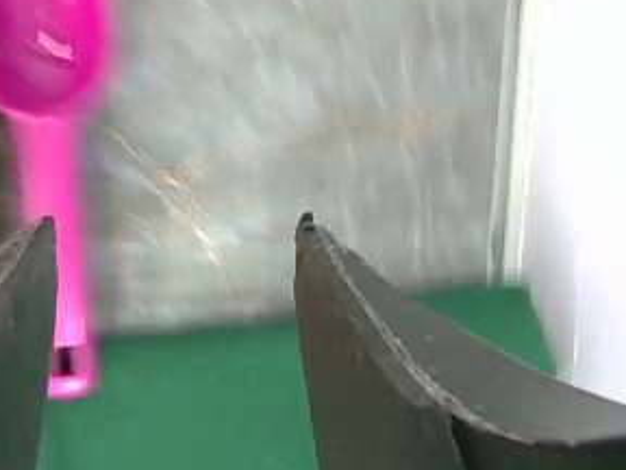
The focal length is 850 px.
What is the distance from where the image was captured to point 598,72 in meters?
0.459

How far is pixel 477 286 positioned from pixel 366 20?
145 mm

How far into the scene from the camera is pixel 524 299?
0.443m

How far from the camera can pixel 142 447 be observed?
359 mm

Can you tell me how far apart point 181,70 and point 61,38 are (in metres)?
0.073

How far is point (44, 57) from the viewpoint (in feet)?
1.109

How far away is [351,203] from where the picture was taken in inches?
16.95

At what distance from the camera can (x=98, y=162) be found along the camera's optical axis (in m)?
0.380

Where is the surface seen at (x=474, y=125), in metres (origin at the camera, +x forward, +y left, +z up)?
(0.463, -0.085, 0.059)

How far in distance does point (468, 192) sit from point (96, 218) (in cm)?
19.5

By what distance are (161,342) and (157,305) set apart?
0.071ft

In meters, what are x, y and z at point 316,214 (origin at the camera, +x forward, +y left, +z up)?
(0.423, -0.001, 0.011)

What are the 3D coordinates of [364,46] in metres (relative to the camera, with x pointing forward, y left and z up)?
(0.441, -0.026, 0.098)

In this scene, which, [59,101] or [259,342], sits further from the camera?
[259,342]

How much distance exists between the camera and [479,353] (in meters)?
0.096

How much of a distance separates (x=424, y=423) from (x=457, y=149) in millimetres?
392

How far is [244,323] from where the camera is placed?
40.2 centimetres

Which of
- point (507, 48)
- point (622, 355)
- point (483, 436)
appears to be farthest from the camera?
point (507, 48)

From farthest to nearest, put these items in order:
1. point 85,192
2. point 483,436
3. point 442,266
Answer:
point 442,266, point 85,192, point 483,436

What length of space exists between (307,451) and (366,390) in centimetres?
30.0

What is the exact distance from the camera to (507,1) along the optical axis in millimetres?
485

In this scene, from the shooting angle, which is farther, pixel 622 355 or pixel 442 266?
pixel 442 266

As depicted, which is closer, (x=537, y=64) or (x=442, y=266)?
(x=442, y=266)
